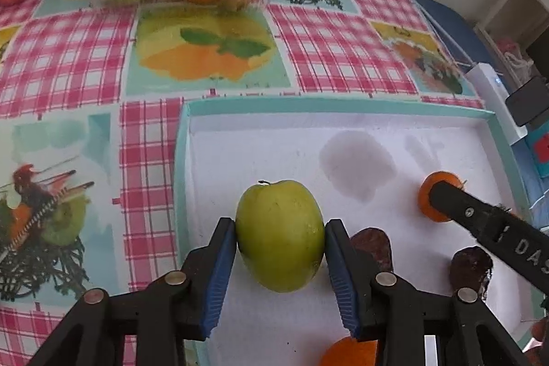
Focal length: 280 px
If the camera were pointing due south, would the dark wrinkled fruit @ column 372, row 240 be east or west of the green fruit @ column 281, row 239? west
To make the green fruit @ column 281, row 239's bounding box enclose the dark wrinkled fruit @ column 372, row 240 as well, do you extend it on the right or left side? right
